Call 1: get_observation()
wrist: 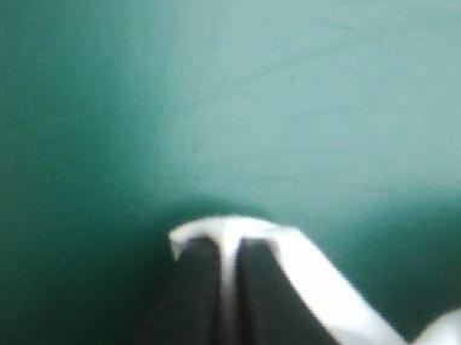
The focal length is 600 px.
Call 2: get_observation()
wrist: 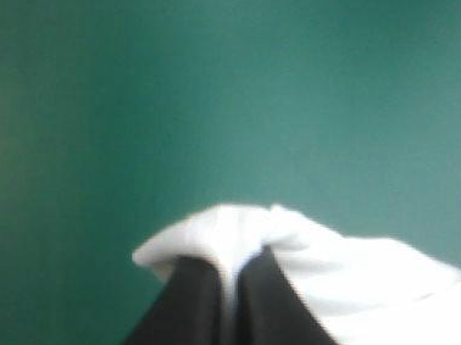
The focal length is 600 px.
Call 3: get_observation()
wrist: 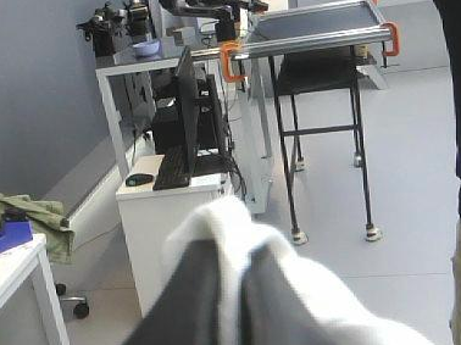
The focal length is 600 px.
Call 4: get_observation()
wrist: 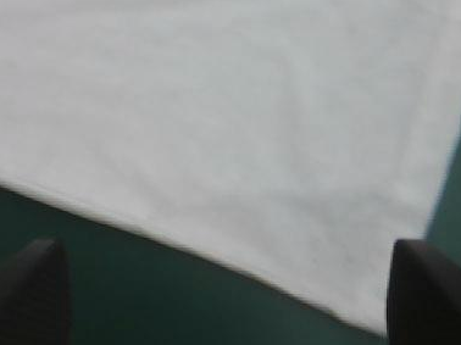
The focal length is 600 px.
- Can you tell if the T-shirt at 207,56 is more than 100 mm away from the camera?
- yes
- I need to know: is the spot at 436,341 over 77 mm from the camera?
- yes
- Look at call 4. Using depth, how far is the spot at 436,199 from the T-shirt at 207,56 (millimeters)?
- roughly 128 mm
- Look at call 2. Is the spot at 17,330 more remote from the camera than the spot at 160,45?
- no
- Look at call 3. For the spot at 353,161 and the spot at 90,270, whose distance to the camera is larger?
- The spot at 353,161 is further away.
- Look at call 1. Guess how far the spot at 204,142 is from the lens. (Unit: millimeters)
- Around 134 mm.
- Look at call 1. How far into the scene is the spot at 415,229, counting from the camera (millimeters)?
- Looks like 148 mm.
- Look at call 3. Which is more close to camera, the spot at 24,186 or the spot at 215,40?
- It's the spot at 215,40.
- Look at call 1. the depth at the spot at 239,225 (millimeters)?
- About 130 mm from the camera.
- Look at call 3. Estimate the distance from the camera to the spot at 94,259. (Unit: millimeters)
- 3360 mm from the camera.
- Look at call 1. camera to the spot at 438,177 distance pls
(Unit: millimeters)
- 148 mm or so.
